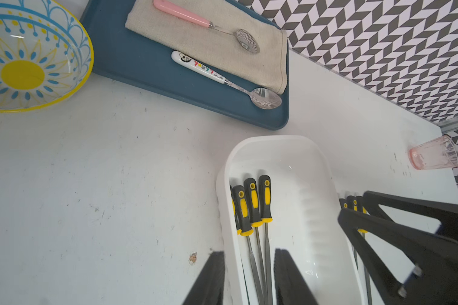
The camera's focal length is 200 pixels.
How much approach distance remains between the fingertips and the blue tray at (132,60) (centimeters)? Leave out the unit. 24.4
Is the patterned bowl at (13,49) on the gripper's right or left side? left
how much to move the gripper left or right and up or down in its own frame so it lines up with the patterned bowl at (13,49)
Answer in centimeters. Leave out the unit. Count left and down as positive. [+24.8, -6.7]
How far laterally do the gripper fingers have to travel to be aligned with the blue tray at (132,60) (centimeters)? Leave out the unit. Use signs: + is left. +14.6
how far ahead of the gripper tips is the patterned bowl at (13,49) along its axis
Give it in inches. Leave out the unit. 7.2
